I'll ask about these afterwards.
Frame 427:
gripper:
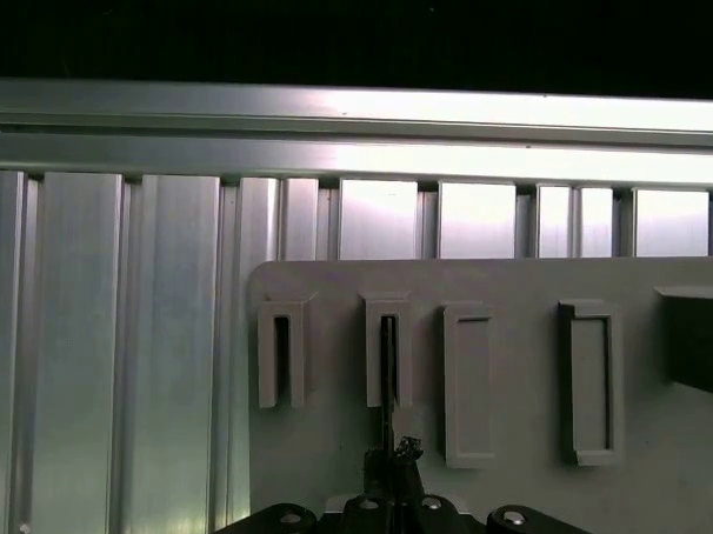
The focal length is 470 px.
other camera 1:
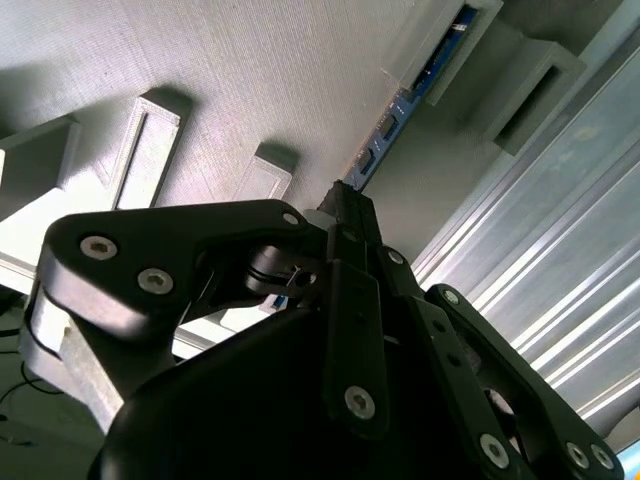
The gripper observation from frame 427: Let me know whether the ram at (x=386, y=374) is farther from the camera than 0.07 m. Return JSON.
{"answer": true}
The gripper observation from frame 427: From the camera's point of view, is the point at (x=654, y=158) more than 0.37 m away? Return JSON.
{"answer": false}
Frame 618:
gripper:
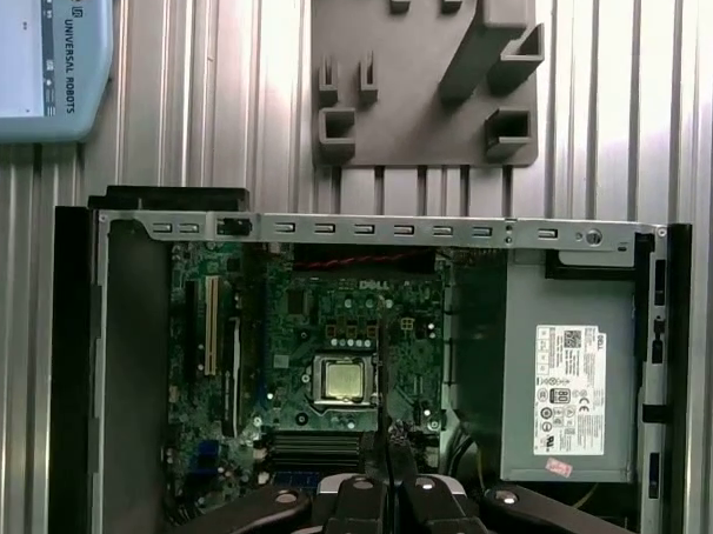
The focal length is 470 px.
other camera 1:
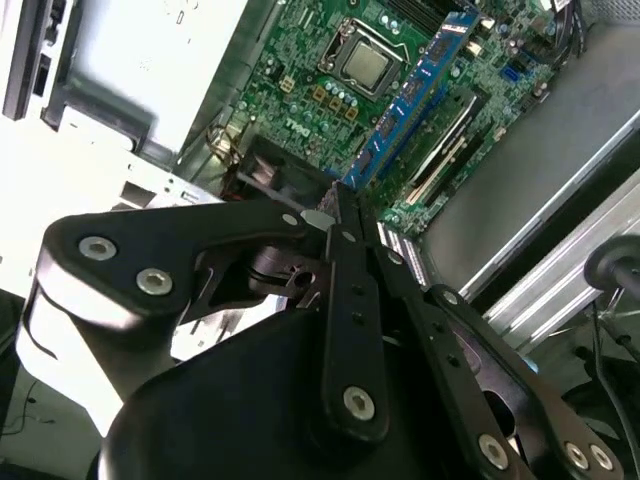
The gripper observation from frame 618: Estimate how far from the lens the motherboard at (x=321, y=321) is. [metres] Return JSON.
{"answer_m": 0.417}
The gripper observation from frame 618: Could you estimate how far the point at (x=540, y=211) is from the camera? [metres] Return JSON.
{"answer_m": 0.435}
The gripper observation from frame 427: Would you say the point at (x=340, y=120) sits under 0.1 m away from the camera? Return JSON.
{"answer": false}
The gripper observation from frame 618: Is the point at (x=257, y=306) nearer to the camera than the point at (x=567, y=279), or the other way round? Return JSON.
{"answer": "point at (x=567, y=279)"}
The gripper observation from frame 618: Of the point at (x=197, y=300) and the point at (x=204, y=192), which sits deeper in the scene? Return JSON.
{"answer": "point at (x=197, y=300)"}
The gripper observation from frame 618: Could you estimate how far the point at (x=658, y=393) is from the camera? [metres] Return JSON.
{"answer_m": 0.267}
